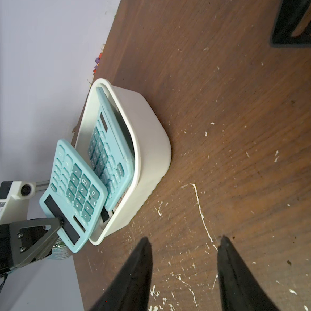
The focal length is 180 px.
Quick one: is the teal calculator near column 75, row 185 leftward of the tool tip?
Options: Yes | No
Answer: Yes
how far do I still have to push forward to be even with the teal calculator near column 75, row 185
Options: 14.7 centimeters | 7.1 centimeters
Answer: 14.7 centimeters
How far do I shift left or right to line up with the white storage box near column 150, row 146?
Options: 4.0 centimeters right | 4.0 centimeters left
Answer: 4.0 centimeters left
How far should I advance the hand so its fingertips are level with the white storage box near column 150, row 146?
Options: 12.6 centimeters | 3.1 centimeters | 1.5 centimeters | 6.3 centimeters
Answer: 12.6 centimeters
